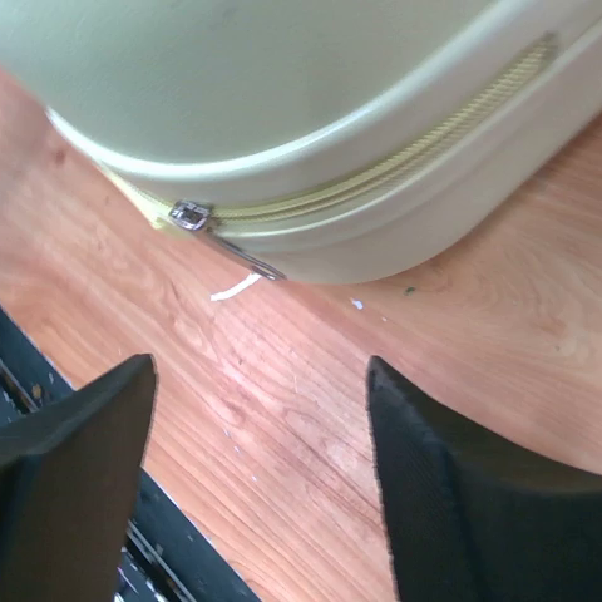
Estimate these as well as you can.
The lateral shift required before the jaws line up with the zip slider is 2.2 centimeters to the left.
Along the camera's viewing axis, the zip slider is 17.6 centimeters out.
